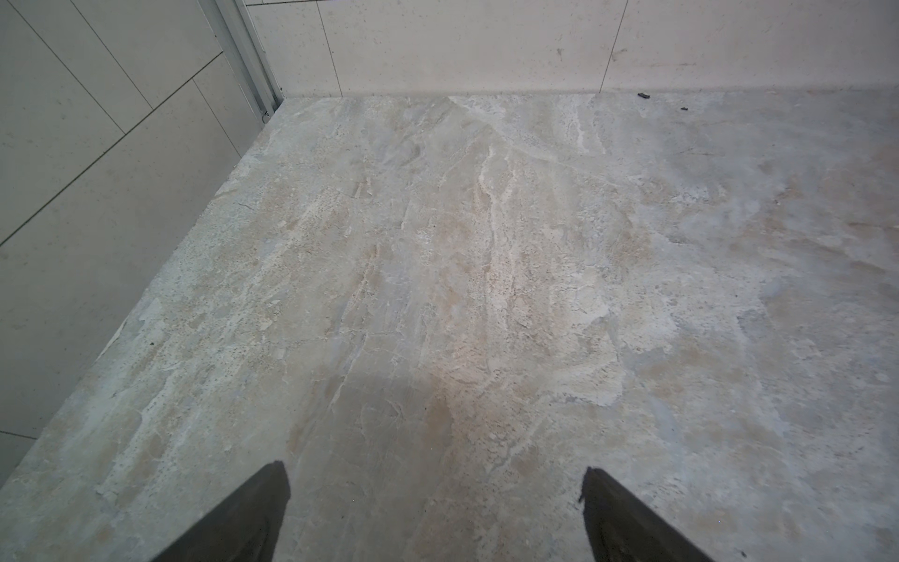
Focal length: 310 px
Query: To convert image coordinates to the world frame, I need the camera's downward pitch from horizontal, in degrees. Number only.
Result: 54
